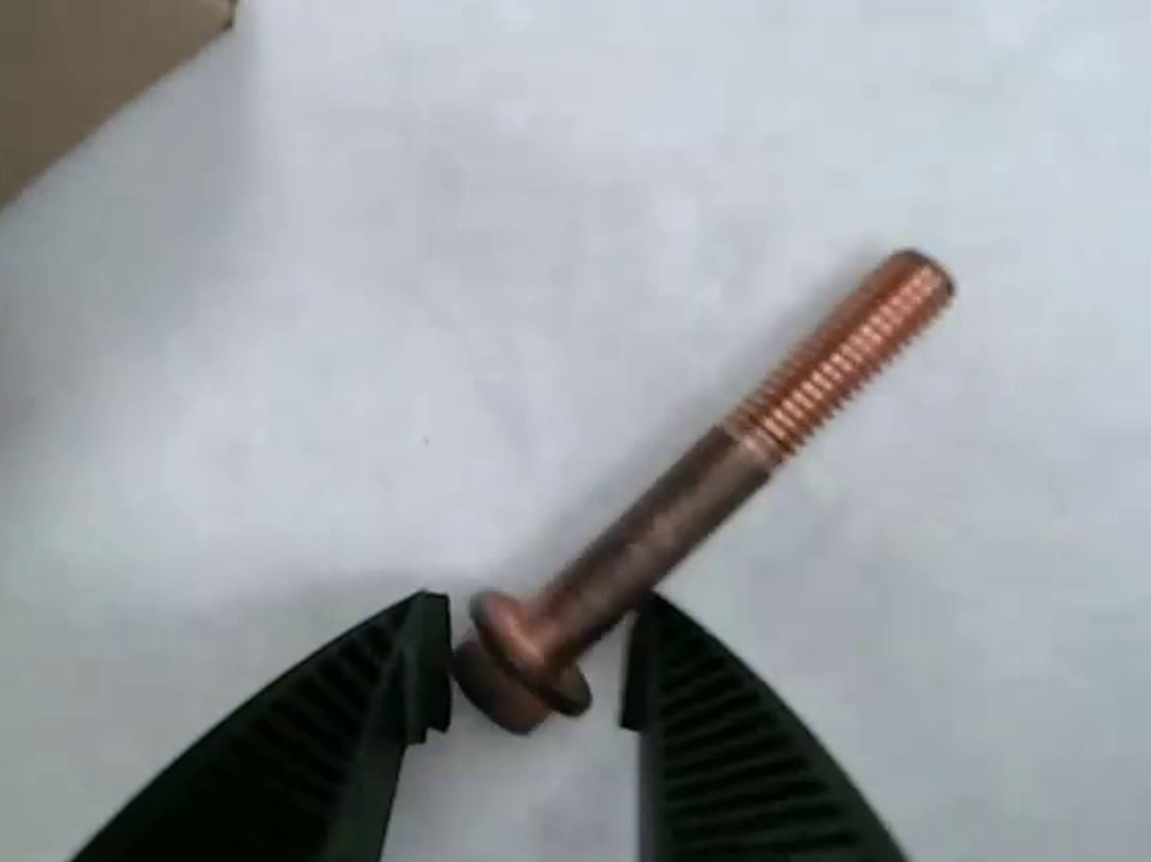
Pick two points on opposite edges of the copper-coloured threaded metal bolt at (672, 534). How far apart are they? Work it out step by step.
True span ~ 8.0 cm
Endpoints: (473, 699), (942, 311)
Span in pixels = sqrt((942 - 473)**2 + (699 - 311)**2) = 609 px
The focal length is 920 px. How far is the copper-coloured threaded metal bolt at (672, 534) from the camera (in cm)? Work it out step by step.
Depth = focal length * true span / span in pixels = 920 * 8.0 / 609 = 12.1 cm
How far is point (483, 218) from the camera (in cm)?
11.6
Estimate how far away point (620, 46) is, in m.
0.109
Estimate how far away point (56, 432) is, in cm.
12.6
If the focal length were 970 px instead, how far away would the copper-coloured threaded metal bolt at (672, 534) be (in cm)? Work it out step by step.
Depth = focal length * true span / span in pixels = 970 * 8.0 / 609 = 12.7 cm
